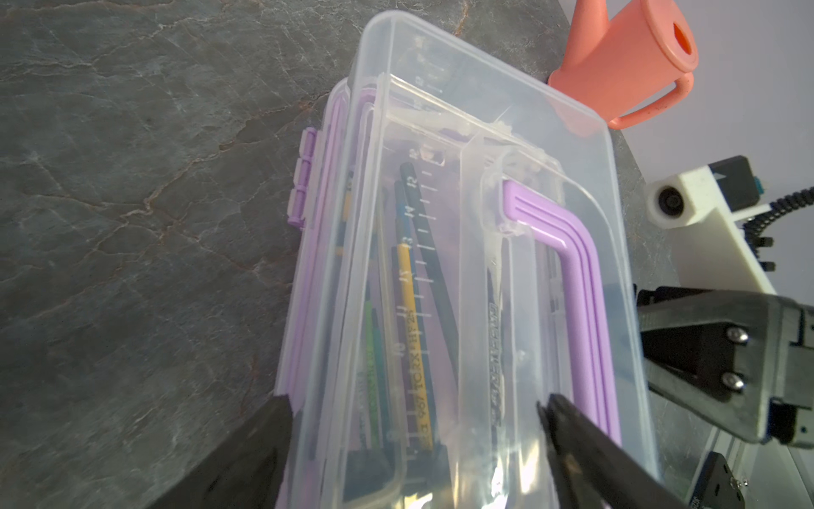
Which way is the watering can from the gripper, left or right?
Right, I think.

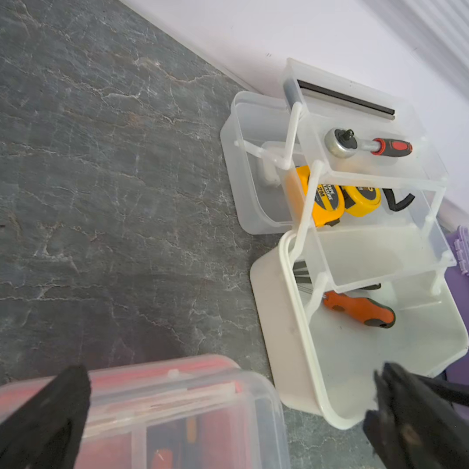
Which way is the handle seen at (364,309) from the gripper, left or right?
Right, I think.

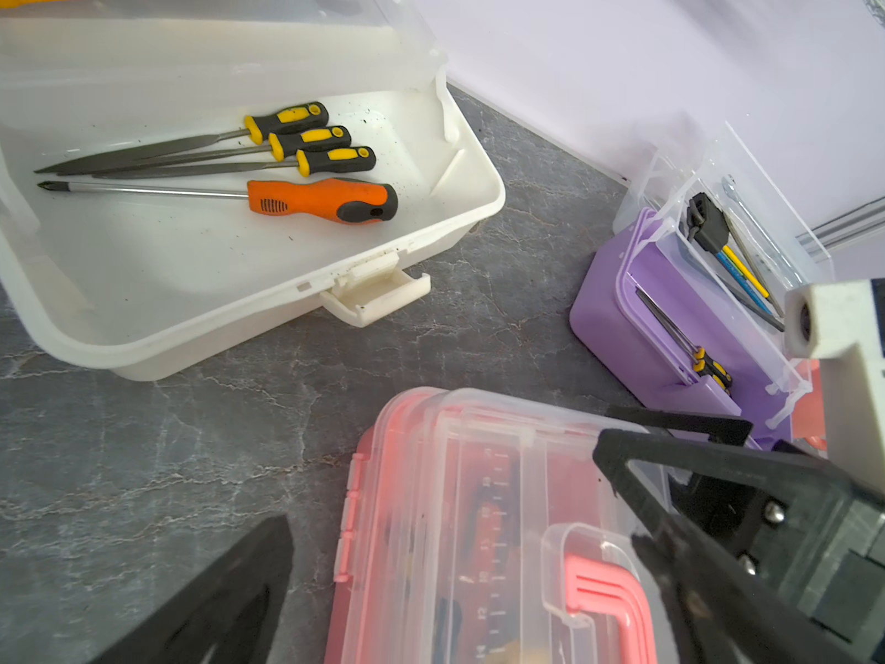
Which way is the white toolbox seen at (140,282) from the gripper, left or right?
Left, I think.

